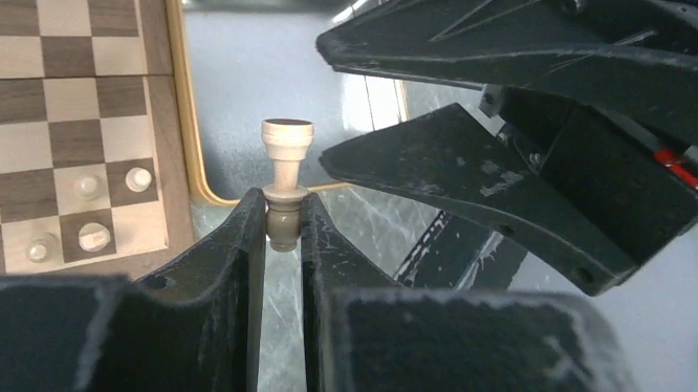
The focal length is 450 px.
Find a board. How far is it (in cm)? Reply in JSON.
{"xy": [17, 88], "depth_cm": 28.0}
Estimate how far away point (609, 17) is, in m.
0.134
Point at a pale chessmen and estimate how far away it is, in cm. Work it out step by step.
Pixel: (288, 134)
Edge pixels: (288, 120), (288, 251)
Size in the image = 251 − 120 = 131 px
True size ≈ 4.0 cm
Depth = focal length × true size / size in the image = 450 × 4.0 / 131 = 13.7 cm
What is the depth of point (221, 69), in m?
0.367
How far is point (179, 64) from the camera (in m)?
0.311
